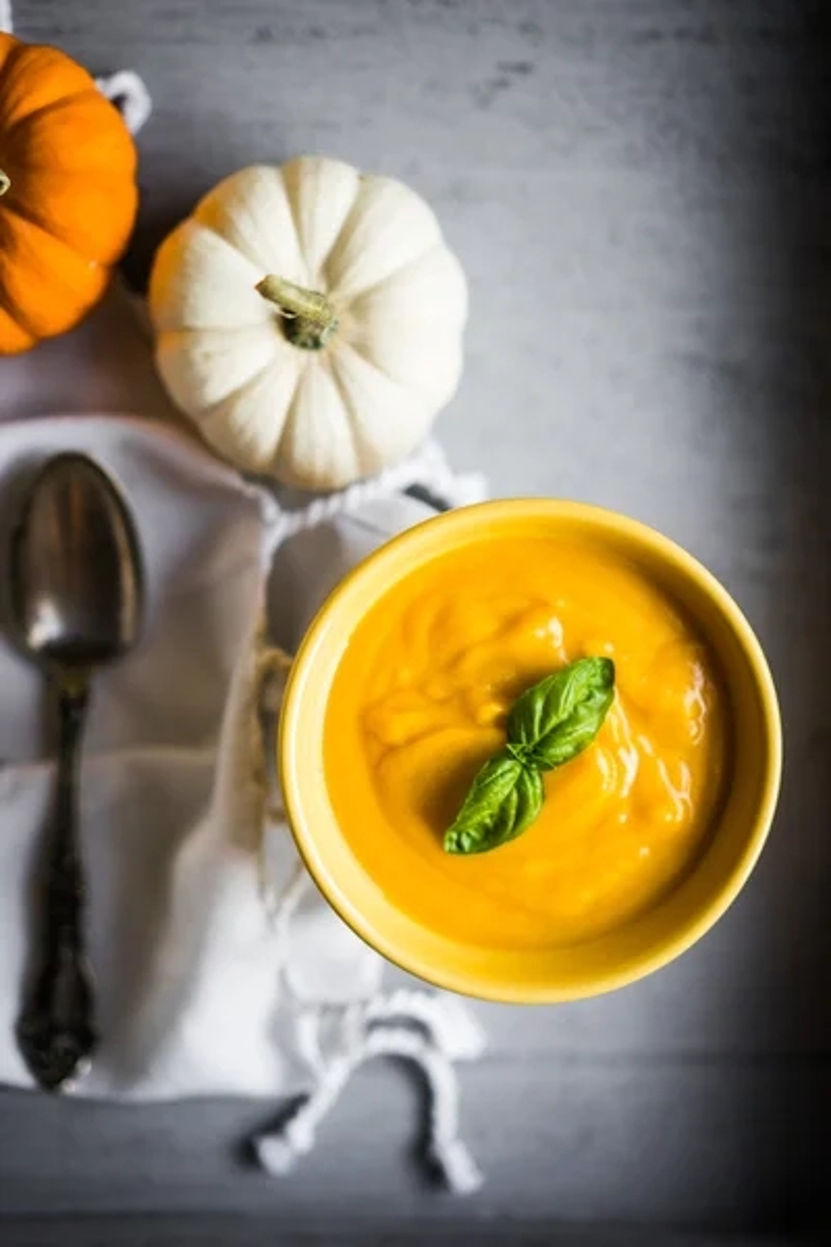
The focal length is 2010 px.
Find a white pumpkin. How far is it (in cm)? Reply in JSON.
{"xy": [308, 319], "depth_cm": 53.6}
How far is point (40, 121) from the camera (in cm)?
54.9
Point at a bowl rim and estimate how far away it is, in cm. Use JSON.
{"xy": [601, 526], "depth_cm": 49.7}
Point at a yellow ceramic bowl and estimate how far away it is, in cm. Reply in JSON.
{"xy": [638, 932], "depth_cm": 50.0}
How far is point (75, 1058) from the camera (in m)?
0.60
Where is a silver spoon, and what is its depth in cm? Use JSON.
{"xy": [71, 647], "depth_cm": 59.1}
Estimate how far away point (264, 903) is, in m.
0.58
